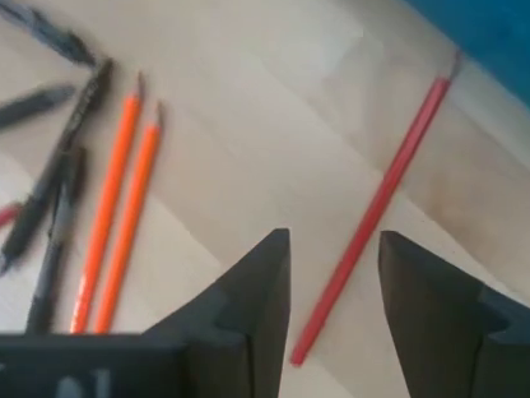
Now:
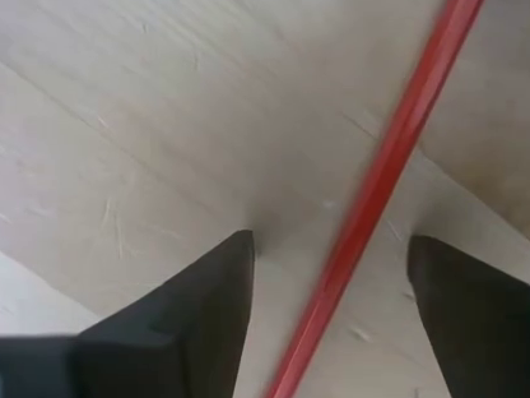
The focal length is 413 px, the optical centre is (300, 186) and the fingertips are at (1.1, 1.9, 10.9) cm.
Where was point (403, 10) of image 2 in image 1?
[396, 125]
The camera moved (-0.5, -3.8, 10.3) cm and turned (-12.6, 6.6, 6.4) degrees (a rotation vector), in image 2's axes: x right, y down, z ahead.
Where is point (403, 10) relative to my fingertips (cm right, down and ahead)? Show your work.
In image 1: (396, 125)
Lens distortion: small
Without the rotation = (396, 125) rotated by (12.6, -6.6, -6.4) degrees = (338, 21)
Parallax in x = 338 − 403 = -65 px
Pixels from centre = 338 − 300 = 38 px
Depth = (focal length × move right − pixels from centre × move ahead) / parallax = (413 × (-0.5) − 38 × 10.3) / (-65) = (-206.5 − 391.4) / (-65) = -597.9 / (-65) = 9.2 cm
Right of the camera = (x − centre x) × depth / focal length = (403 − 300) × 9.2 / 413 = 2.3 cm
Down from the camera = (y − centre y) × depth / focal length = (10 − 186) × 9.2 / 413 = -3.9 cm
From the fingertips = (right, down, depth) − fingertips = (2.3, -3.9, 9.2) − (1.1, 1.9, 10.9) = (1.2, -5.8, -1.7) cm
Would closing now pinch that exact spot? no
